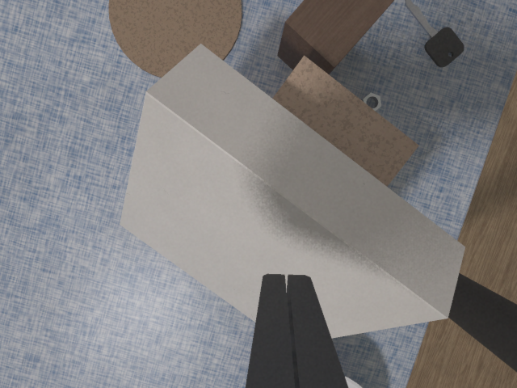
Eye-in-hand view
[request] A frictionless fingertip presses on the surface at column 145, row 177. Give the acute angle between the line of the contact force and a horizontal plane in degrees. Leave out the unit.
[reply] 36
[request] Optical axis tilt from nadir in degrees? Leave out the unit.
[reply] 5
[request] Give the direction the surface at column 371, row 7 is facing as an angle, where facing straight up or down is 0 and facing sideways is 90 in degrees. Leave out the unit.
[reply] 0
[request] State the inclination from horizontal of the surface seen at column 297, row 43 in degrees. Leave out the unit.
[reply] 90
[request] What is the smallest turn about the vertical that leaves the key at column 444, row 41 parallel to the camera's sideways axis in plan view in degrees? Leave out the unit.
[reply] 49
